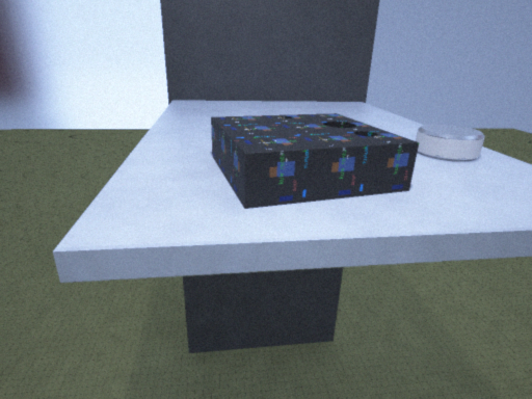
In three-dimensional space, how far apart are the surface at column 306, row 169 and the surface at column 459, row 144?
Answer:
~26.1 cm
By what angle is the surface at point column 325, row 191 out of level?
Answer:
~90 deg
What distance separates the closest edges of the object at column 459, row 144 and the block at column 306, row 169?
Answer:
~10.7 cm
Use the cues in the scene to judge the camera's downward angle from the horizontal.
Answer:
~23 deg
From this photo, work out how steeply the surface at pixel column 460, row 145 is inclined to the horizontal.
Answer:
~90 deg
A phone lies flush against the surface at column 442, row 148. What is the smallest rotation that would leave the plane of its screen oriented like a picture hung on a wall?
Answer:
~0 deg
